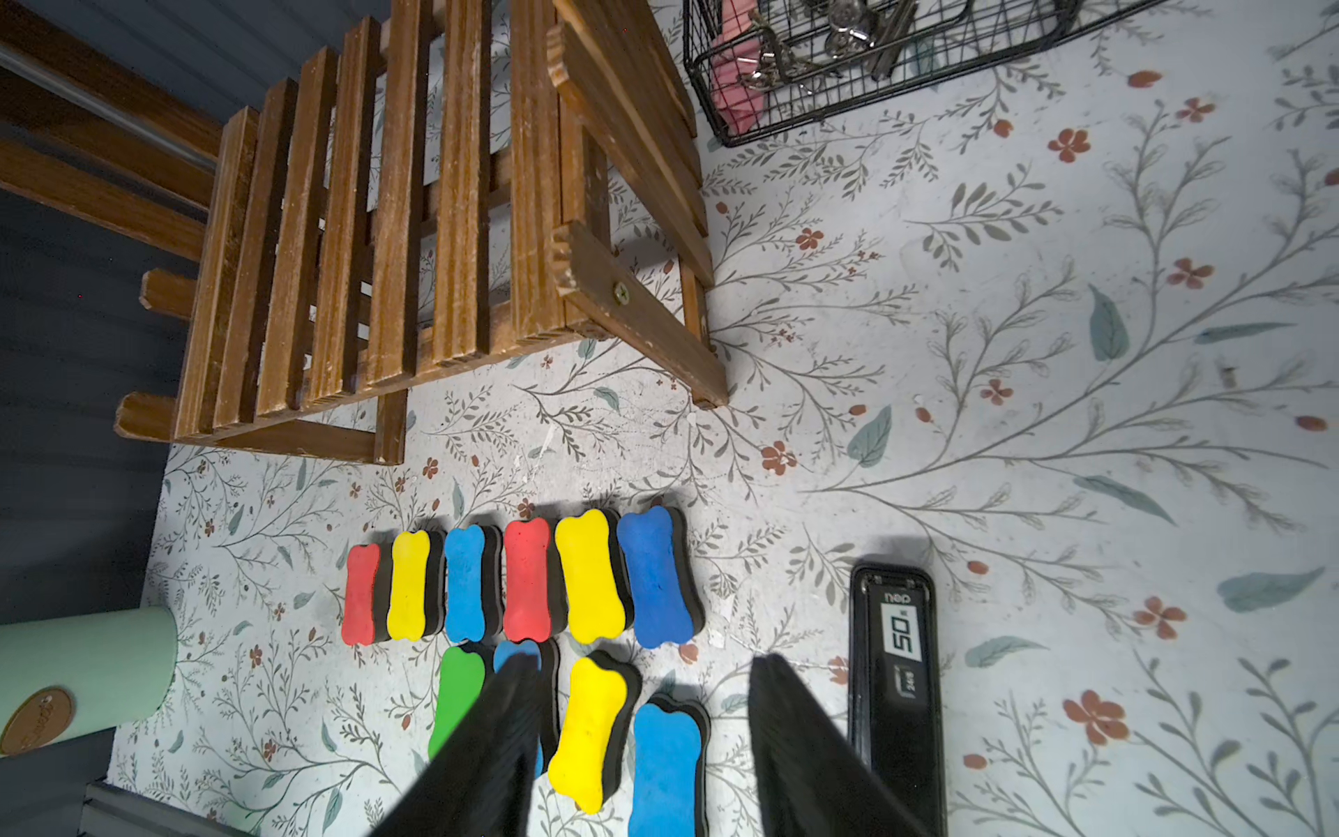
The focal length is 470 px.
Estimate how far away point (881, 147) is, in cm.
28.3
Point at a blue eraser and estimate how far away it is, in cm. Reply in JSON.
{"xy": [671, 617], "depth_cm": 26.2}
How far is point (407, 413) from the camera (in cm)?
41.8
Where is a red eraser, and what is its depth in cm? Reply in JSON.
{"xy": [537, 597], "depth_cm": 30.2}
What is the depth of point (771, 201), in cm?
30.7
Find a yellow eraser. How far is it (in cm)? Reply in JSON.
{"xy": [583, 536], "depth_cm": 29.7}
